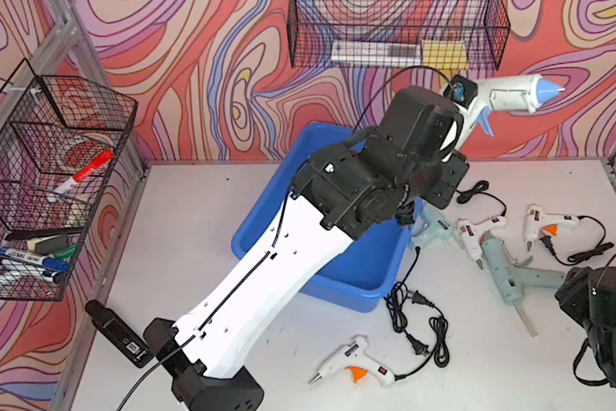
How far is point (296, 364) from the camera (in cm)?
91.2
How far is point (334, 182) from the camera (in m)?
0.461
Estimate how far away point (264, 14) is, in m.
0.983
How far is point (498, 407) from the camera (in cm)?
86.9
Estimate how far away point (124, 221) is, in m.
1.175
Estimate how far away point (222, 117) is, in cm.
116.9
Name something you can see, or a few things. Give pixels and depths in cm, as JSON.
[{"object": "white glue gun", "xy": [573, 235], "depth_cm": 109.0}, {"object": "black stapler", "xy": [104, 317], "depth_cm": 93.7}]
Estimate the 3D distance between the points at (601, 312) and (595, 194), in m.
0.658
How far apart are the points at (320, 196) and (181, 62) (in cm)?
73.9
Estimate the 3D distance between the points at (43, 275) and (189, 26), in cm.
56.6
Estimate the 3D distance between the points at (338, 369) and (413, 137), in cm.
54.7
